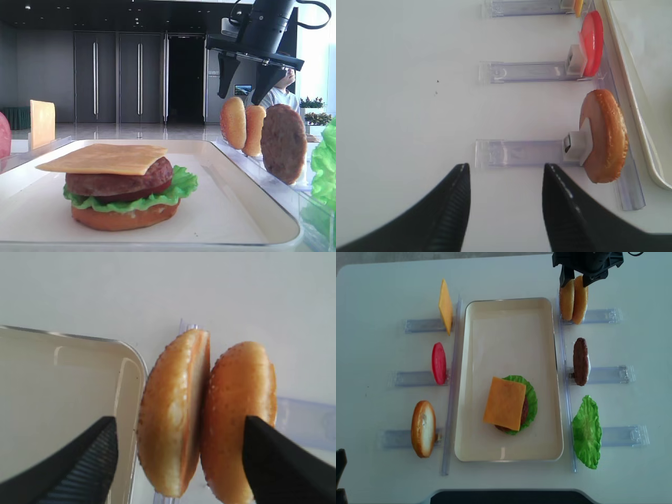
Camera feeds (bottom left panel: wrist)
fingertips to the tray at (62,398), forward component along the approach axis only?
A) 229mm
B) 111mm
B
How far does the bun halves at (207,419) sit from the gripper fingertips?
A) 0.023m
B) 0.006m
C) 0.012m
A
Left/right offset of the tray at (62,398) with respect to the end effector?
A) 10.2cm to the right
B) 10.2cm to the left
B
